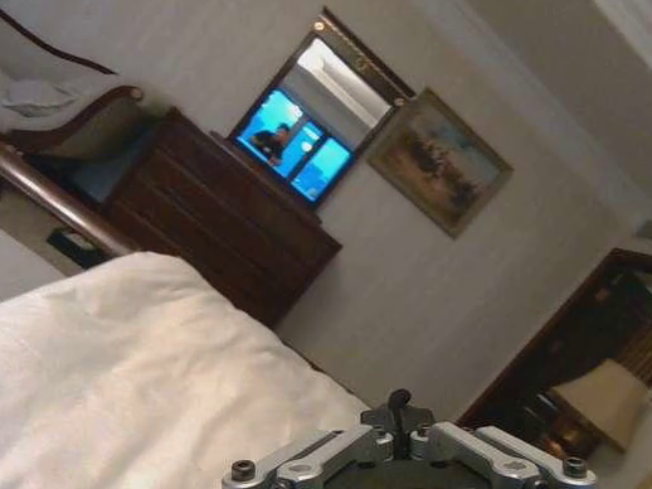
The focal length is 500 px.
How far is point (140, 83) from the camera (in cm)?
236.9
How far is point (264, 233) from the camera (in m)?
2.758
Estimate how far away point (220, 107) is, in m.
3.040
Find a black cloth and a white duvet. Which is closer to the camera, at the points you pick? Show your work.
Black cloth: pixel (264, 140), depth: about 309.2 cm
White duvet: pixel (116, 385), depth: about 69.7 cm
Depths: 69.7 < 309.2
Answer: white duvet
